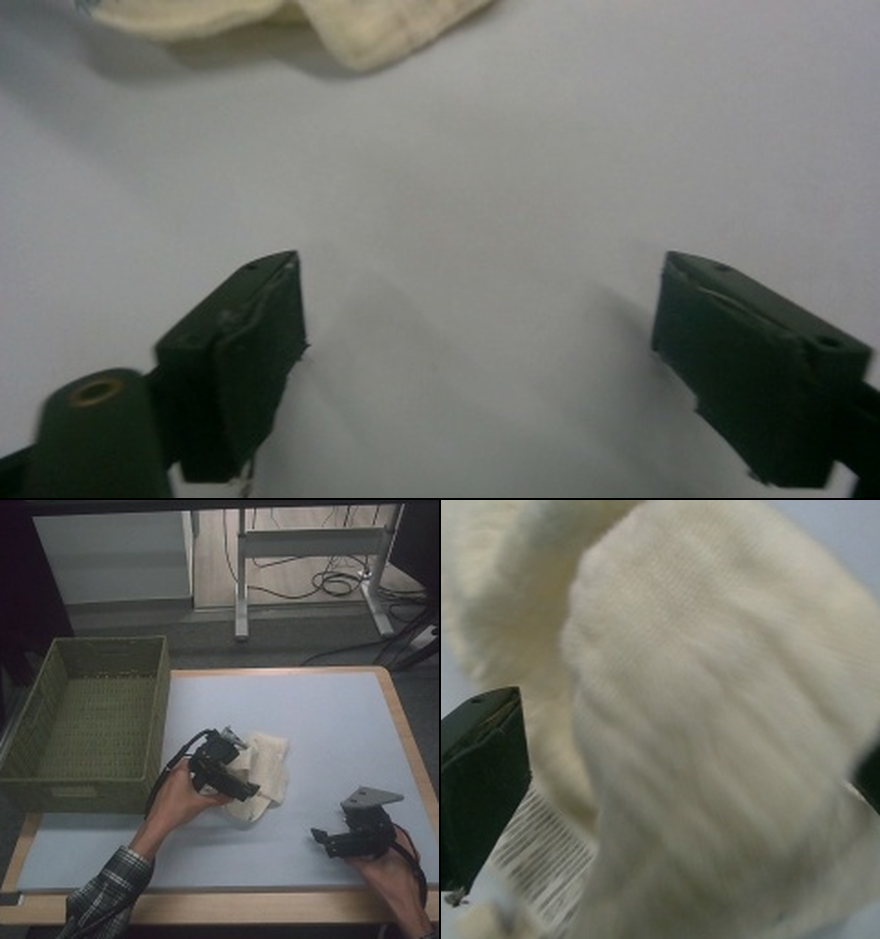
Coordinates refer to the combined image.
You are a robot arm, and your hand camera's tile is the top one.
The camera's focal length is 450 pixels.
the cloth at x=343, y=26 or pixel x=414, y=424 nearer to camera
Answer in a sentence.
Pixel x=414, y=424 is in front.
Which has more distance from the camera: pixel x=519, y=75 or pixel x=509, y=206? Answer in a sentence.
Pixel x=519, y=75 is farther.
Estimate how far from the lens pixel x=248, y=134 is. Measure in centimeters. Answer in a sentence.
The depth is 15.3 cm.
